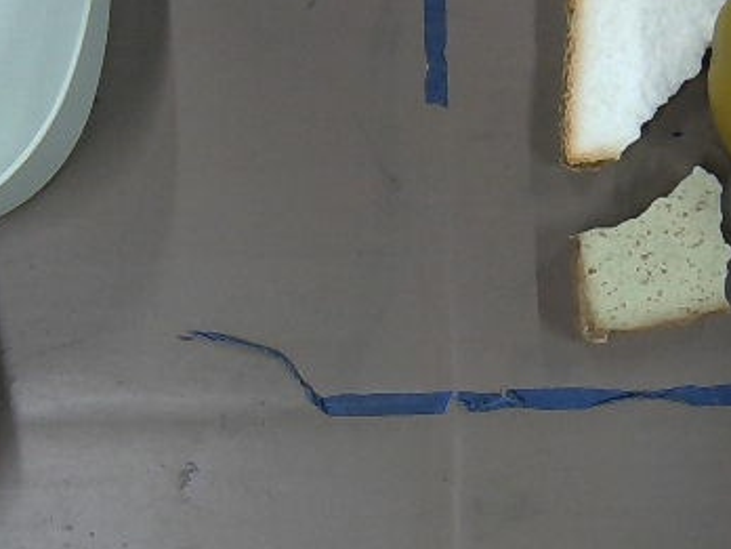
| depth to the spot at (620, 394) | 17.3 in |
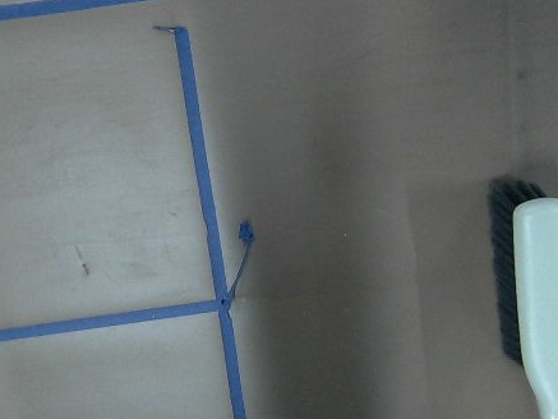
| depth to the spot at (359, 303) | 18.8 in |
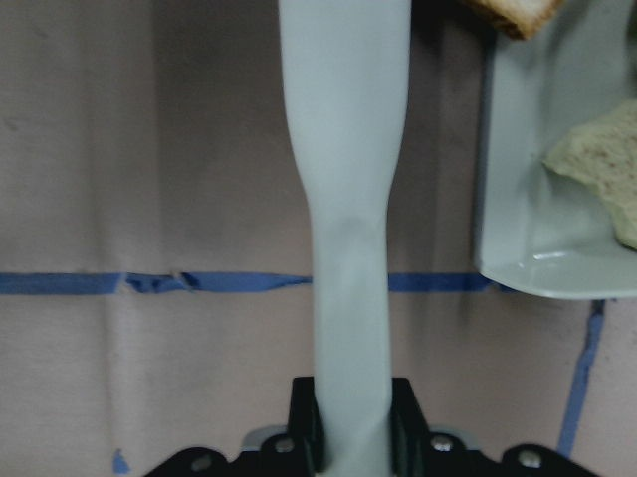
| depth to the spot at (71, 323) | 8.0 in |
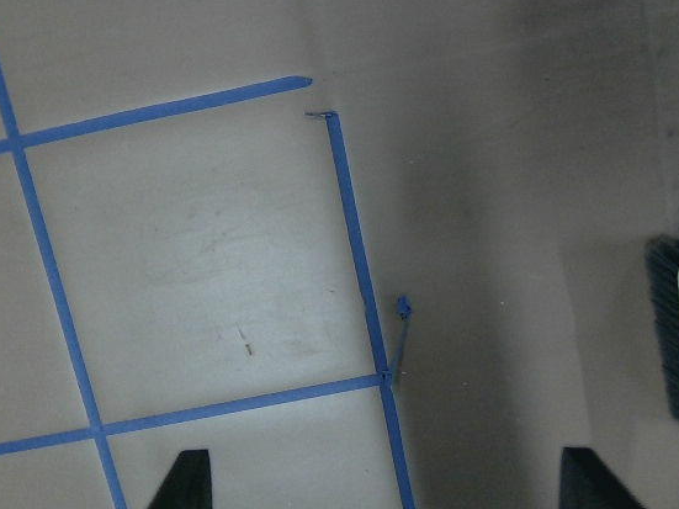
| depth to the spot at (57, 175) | 17.4 in |
